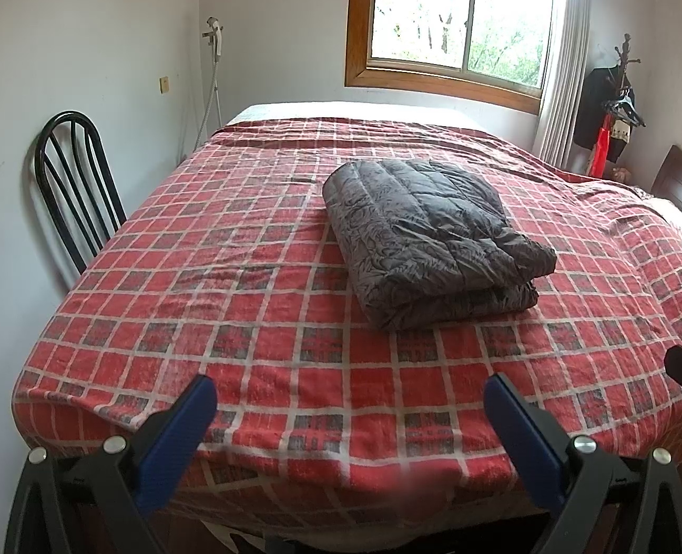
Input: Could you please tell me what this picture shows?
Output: It shows a bedroom with a folded dark grey quilt lying on a bed covered with a red checked bedspread, seen from between a pair of gripper fingers.
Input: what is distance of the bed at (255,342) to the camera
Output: The depth is 33.0 cm.
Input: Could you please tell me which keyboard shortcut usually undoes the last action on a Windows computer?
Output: Ctrl + Z
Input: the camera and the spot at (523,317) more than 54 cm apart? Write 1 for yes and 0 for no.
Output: 0
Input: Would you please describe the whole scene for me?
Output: A bed with a red, grey and white checked cover fills most of the view, and a folded dark grey quilt rests on top of it. A black chair with a slatted back stands by the wall on the left, while a wood-framed window with a pale curtain and a stand hung with items are at the back towards the right. Two dark gripper fingers with blue inner pads reach in from the bottom corners.
